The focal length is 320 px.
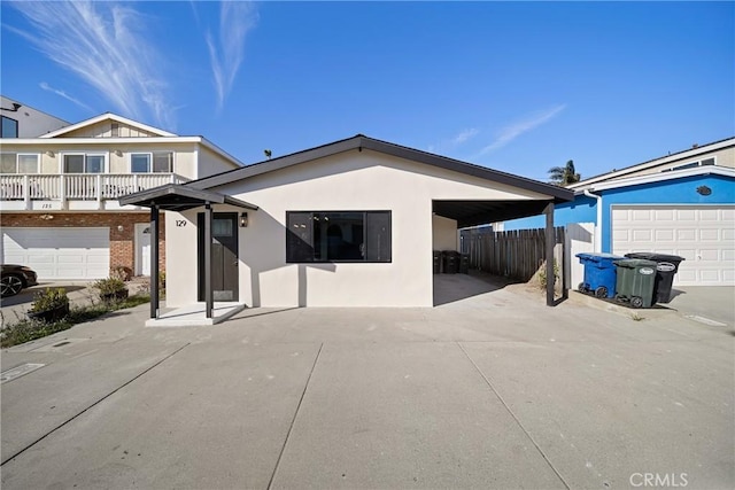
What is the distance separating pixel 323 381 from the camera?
12.2 ft

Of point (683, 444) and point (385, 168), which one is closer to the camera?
point (683, 444)

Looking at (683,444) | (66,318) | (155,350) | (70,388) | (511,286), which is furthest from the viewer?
(511,286)

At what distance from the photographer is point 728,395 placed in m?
3.40

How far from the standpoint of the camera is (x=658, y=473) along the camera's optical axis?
7.47 ft

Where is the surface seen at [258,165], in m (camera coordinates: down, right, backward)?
(-1.84, -2.53, -7.34)

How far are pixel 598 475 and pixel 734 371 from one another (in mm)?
3493

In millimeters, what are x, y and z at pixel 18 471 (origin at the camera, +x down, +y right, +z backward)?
(1675, -2581, -2334)

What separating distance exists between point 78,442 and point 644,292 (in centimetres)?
974

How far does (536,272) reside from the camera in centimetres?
1047

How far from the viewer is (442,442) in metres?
2.61

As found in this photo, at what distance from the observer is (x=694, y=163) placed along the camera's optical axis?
41.3ft

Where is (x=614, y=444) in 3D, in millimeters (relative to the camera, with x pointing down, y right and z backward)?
(1634, 2024, -2578)

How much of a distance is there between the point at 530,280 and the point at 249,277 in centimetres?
897

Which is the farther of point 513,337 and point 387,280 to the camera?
point 387,280

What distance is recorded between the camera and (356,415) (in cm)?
300

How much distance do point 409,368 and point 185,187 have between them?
5.06 meters

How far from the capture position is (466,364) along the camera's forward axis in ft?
13.8

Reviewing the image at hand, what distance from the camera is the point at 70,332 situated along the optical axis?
586cm

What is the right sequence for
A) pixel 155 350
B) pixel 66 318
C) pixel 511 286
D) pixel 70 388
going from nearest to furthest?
pixel 70 388, pixel 155 350, pixel 66 318, pixel 511 286

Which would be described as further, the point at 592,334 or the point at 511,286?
the point at 511,286

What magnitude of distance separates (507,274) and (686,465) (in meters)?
10.8

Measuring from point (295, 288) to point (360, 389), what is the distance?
4478mm
